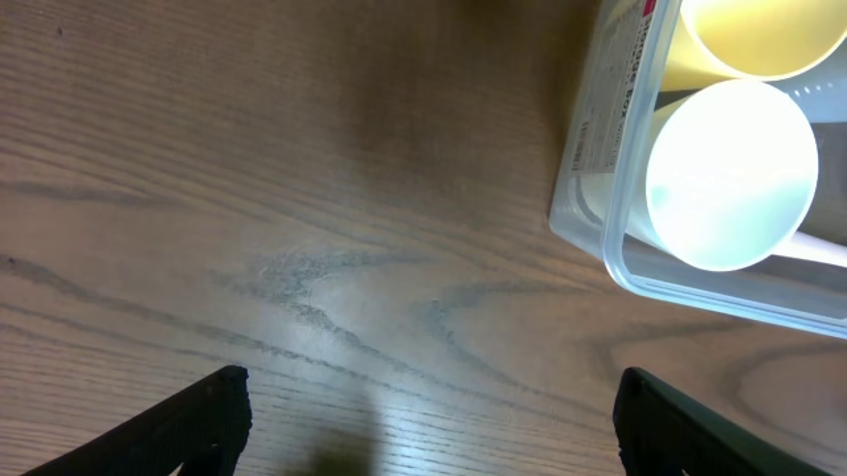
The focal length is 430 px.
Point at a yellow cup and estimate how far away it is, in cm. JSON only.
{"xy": [760, 40], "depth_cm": 19.3}
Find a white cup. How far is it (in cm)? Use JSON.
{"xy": [728, 176], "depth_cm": 18.3}
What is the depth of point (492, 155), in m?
0.25
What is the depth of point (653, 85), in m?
0.15
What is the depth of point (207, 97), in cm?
23.3
